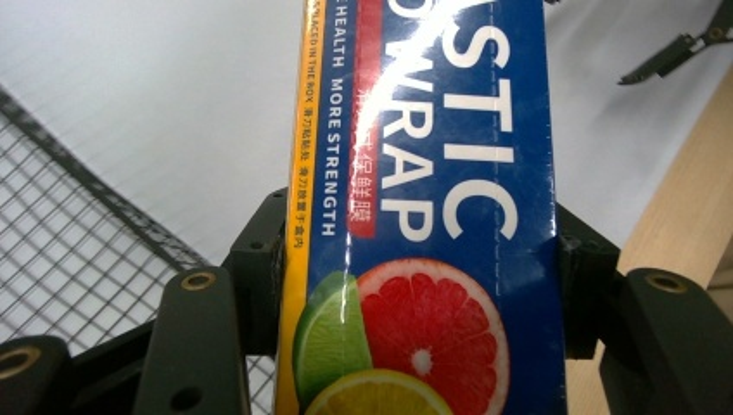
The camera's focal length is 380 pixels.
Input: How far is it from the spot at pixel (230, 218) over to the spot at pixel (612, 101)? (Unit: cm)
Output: 29.4cm
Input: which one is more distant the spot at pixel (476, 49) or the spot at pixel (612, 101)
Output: The spot at pixel (612, 101)
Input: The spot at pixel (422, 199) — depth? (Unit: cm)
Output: 7.9cm
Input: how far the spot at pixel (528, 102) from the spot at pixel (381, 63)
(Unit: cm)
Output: 3.4cm
